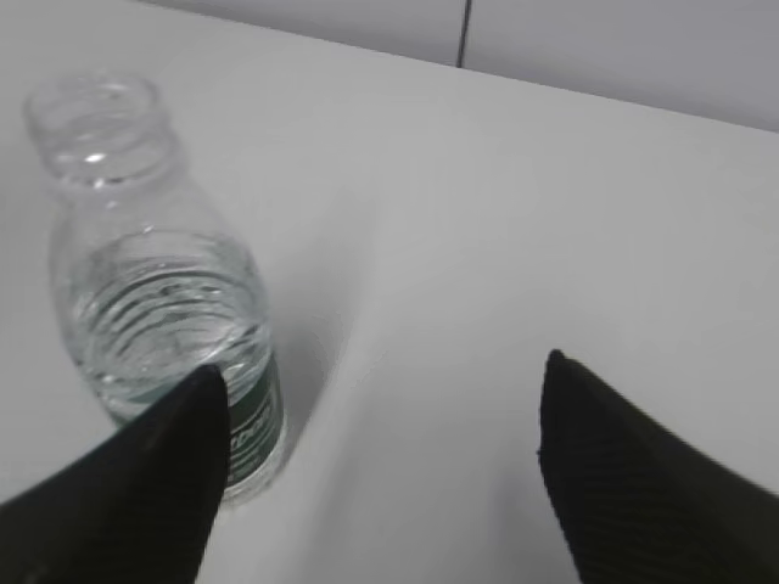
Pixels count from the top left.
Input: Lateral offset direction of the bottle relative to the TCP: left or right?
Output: Left.
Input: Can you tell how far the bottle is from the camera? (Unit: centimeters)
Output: 15.9 centimetres.
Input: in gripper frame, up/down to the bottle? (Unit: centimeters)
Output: 0.2 centimetres up.
